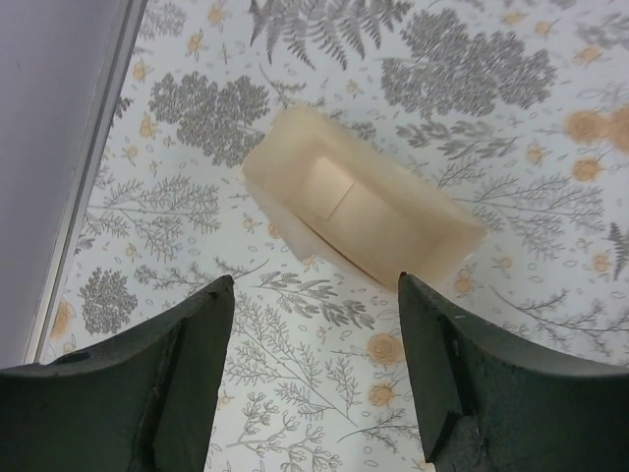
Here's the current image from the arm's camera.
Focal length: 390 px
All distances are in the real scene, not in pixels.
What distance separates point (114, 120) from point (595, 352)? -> Best guess: 488 mm.
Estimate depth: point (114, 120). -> It's 380 mm away.
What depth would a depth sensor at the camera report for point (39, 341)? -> I'd estimate 385 mm.
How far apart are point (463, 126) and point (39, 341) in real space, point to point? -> Straight line: 463 mm.
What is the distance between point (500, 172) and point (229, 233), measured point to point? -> 251 mm or so.
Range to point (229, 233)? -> Maybe 358 mm.
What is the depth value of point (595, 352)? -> Close to 320 mm.
